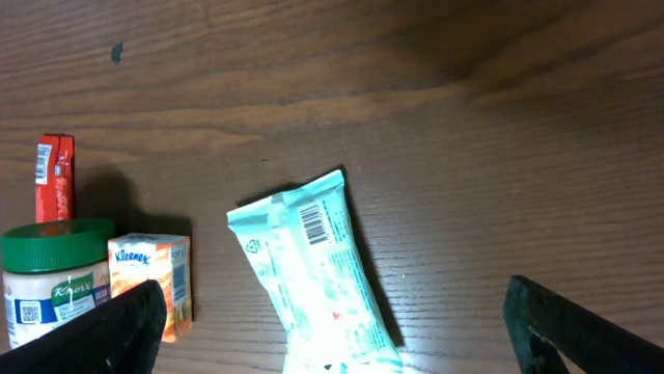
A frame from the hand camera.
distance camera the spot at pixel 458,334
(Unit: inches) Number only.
8.5
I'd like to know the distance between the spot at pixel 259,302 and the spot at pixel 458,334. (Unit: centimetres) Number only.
13.8
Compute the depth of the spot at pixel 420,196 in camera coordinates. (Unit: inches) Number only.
8.4
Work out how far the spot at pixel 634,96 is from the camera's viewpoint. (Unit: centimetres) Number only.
18.0
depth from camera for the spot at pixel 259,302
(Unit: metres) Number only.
0.248
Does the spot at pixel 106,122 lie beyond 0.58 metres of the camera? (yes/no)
No
